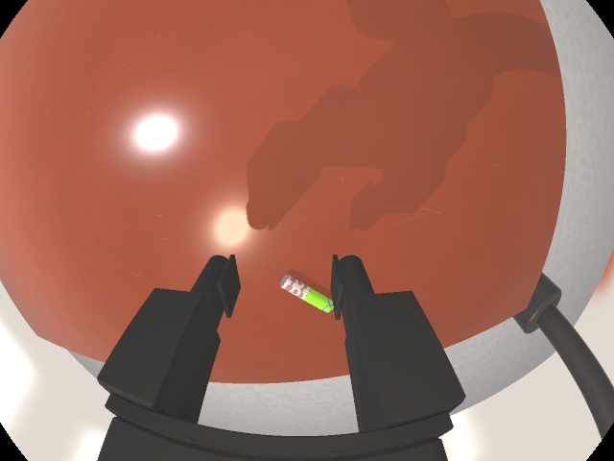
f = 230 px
Euclidean pixel (276, 156)–the battery @ (306, 293) (metres) = 0.095
3D distance between pixel (251, 286) and pixel (232, 62) (metres) = 0.154
lens-to-battery @ (306, 293) distance (metres) = 0.157
pixel (236, 360) observed depth (metres) = 0.216
greater camera distance (pixel (251, 286), pixel (257, 152)) = pixel (251, 286)
